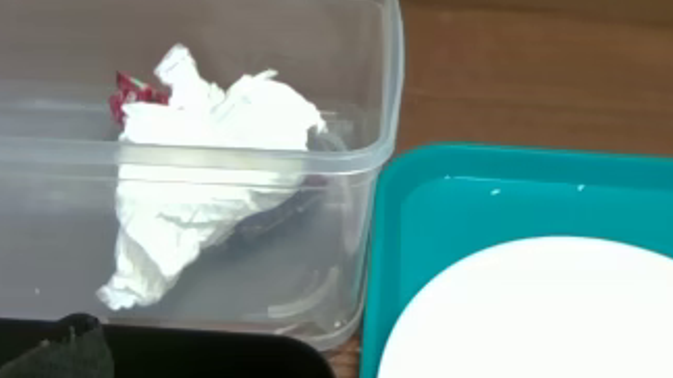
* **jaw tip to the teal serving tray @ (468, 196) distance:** 29.0 centimeters
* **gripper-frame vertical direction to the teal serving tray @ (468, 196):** down
